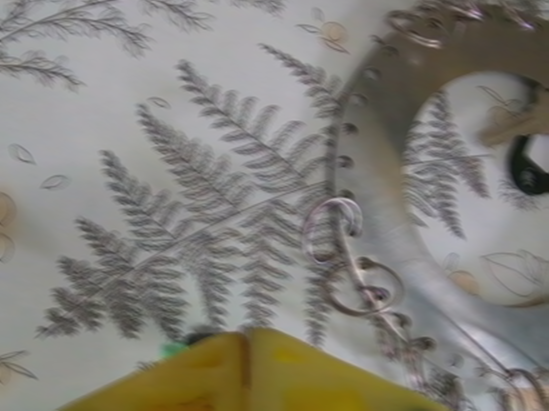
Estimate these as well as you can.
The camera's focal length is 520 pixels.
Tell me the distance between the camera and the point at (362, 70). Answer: 0.183 meters
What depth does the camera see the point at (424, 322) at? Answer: 0.182 meters
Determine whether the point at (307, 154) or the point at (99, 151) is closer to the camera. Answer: the point at (99, 151)
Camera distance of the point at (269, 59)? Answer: 0.172 meters
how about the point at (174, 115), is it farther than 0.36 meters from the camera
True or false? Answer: false
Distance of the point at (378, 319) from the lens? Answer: 0.177 meters
